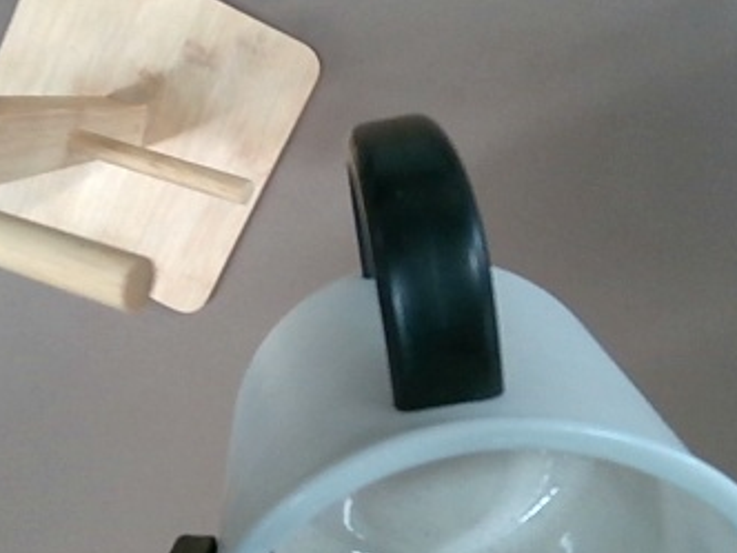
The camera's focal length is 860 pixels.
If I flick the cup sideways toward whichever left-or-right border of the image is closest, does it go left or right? right
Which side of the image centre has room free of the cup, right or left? left
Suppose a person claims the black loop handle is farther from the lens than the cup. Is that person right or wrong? wrong
